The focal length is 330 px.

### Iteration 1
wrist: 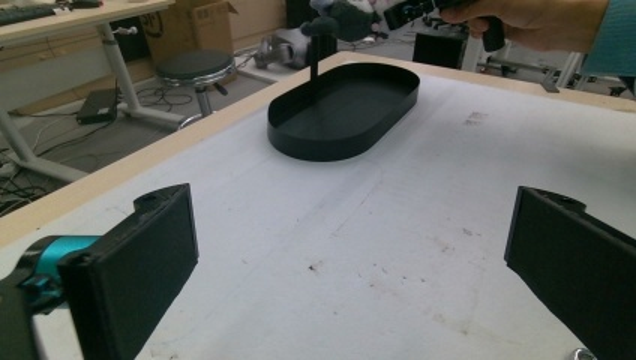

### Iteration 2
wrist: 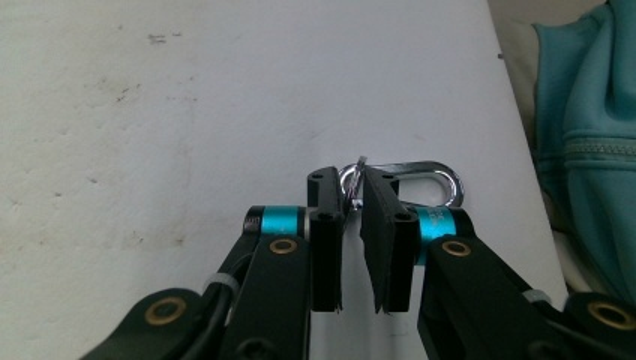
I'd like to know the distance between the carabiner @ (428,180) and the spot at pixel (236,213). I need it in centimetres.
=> 7.7
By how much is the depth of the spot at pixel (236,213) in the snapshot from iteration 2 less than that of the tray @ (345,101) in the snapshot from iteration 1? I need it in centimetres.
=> 39.5
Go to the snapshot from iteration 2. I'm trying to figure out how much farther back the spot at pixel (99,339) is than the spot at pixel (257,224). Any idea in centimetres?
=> 3.0
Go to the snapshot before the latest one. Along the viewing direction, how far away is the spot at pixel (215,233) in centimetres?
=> 30.2
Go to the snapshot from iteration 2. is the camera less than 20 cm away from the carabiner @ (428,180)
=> yes
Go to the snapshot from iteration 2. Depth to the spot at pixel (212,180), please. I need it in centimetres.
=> 13.1
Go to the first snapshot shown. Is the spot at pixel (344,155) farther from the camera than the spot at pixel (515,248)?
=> yes
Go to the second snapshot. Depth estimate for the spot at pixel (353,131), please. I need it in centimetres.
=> 13.8
